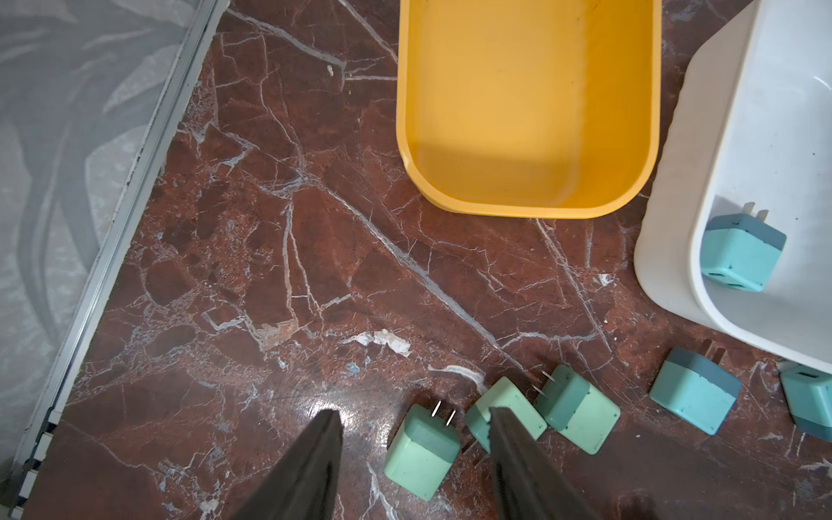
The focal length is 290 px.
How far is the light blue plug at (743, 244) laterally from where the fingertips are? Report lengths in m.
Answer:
right by 0.247
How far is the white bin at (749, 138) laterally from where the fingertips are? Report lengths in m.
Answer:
right by 0.286
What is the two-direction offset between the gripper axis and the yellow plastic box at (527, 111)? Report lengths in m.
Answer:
right by 0.093, up by 0.081
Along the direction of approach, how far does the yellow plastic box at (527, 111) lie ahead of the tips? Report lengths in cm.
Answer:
20.4
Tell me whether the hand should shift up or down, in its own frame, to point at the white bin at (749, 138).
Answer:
up
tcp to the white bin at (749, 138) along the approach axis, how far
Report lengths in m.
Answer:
0.202
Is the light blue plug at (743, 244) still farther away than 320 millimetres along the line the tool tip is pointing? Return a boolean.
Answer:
False
